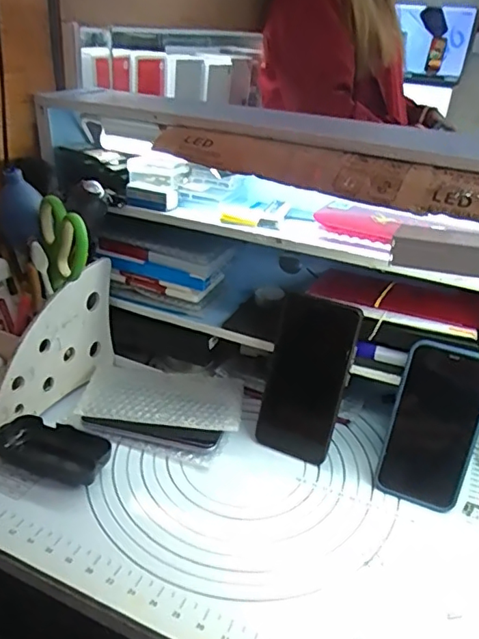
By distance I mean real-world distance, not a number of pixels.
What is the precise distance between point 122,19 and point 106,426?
0.51 m

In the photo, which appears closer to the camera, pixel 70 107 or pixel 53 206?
pixel 53 206

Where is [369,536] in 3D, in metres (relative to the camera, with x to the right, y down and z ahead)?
(0.114, 0.190, 0.472)

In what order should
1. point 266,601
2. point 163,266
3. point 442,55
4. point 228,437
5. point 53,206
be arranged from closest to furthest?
point 266,601
point 53,206
point 228,437
point 163,266
point 442,55

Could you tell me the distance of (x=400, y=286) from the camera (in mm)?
560

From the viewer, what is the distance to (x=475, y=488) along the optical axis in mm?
529

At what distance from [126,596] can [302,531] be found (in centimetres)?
15.9

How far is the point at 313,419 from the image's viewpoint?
0.54 m

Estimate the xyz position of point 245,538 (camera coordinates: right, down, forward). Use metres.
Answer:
(0.005, 0.190, 0.467)

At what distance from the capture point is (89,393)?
1.918 feet

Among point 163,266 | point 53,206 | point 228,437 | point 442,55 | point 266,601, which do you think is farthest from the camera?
point 442,55

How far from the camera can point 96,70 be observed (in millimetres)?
686

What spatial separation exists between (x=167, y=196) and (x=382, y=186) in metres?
0.23

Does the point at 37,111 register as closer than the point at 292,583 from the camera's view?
No

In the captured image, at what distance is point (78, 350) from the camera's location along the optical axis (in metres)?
0.60

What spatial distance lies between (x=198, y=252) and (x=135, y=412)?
0.18 m

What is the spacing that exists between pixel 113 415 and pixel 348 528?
0.25 meters

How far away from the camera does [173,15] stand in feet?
2.66

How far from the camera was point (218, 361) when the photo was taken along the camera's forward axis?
64.6cm

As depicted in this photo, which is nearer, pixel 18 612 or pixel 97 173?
pixel 97 173

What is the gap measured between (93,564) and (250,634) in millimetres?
135

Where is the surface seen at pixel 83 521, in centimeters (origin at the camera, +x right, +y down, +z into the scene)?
(-13.4, 17.5, 46.2)

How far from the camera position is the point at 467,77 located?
256.6 cm
